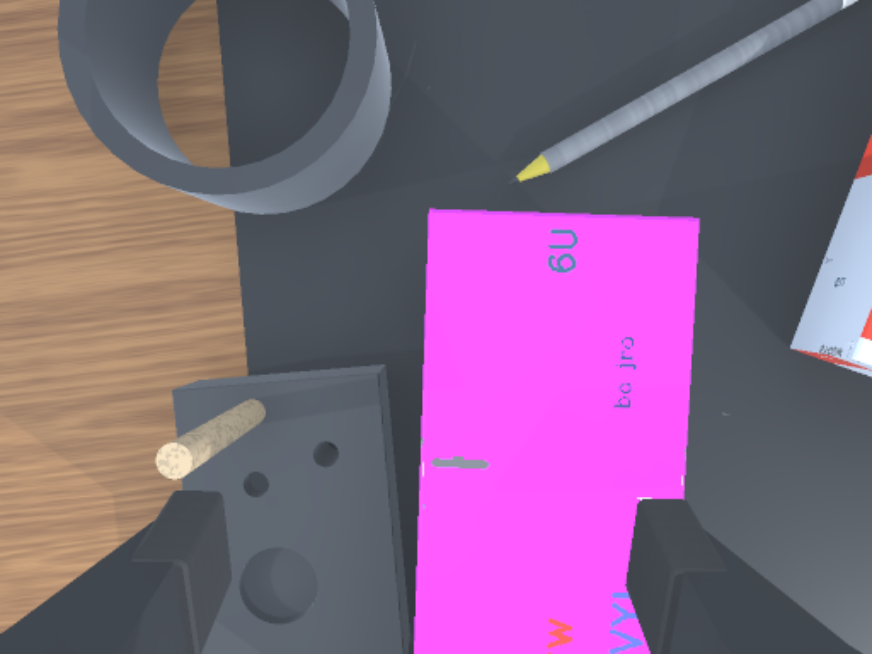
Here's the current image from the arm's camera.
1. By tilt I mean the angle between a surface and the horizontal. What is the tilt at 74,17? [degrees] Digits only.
0
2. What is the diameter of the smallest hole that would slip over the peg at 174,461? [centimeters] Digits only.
0.9
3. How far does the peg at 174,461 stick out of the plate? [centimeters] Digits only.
6.3
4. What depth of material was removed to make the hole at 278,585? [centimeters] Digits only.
0.5
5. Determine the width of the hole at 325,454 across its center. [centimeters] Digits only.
0.9
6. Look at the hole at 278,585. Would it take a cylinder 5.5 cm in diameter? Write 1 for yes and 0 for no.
0
